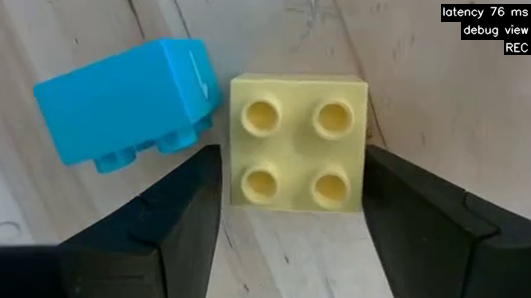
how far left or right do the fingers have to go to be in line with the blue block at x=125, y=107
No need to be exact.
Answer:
From here, 0.04 m left.
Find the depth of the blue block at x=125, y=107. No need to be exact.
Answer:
0.08 m.
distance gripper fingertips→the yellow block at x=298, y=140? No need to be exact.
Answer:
About 0.03 m straight-line.
